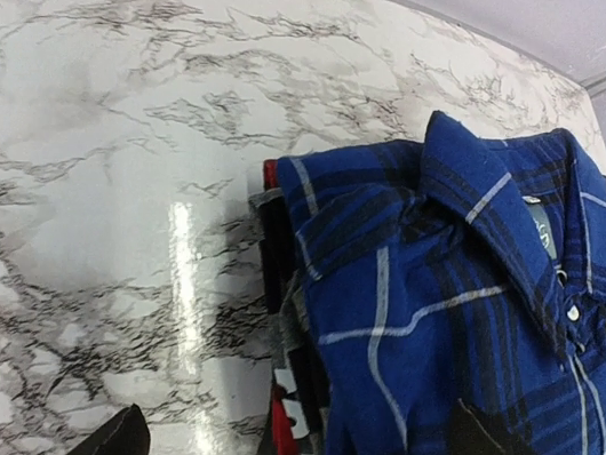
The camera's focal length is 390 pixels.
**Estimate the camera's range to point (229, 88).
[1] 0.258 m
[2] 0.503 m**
[1] 0.258 m

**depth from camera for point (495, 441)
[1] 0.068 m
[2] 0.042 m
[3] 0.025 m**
[1] 0.068 m

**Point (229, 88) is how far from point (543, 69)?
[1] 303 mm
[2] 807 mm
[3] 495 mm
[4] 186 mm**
[3] 495 mm

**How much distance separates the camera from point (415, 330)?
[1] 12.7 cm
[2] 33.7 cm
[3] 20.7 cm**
[1] 12.7 cm

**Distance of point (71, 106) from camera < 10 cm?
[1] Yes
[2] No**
[2] No

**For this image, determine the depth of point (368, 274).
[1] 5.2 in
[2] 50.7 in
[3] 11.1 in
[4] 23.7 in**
[1] 5.2 in

